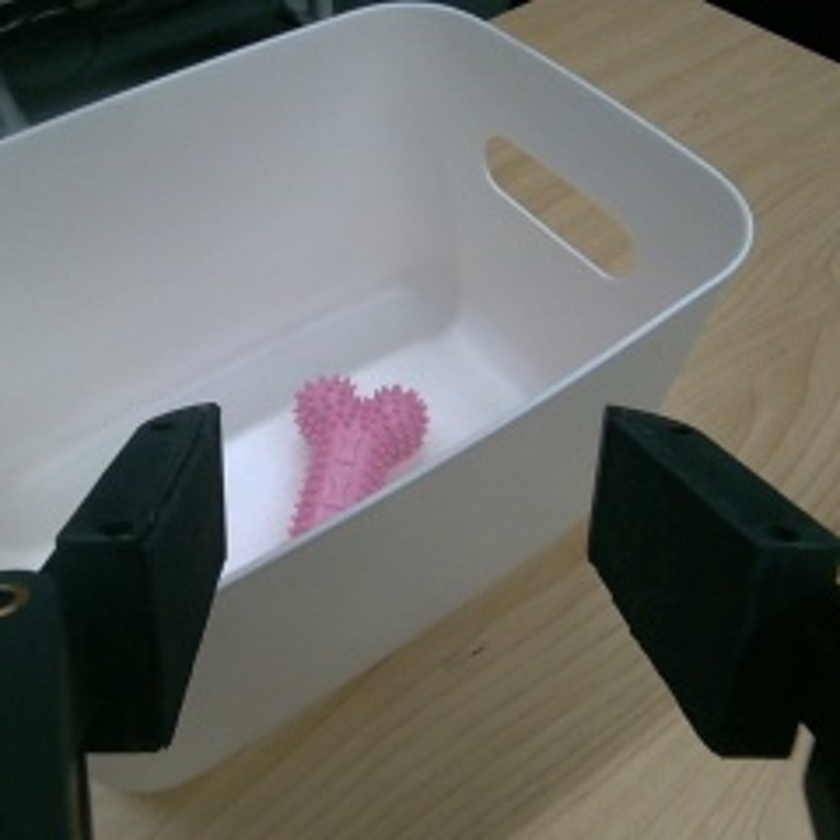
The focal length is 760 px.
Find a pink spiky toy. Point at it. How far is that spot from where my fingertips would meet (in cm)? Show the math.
Where the fingertips would meet: pixel (401, 471), depth: about 11.4 cm
Pink spiky toy: pixel (355, 442), depth: about 30.7 cm
Forward = object depth - fingertip depth = 30.7 - 11.4 = 19.3 cm
Right of the fingertips: about -0.2 cm
Down from the fingertips: about 0.1 cm
Straight-line distance = sqrt(forward^2 + right^2 + down^2) = sqrt(19.3^2 + (-0.2)^2 + 0.1^2) = 19.3 cm
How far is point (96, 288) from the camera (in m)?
0.31
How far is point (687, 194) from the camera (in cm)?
23.5
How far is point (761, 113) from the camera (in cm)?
48.3
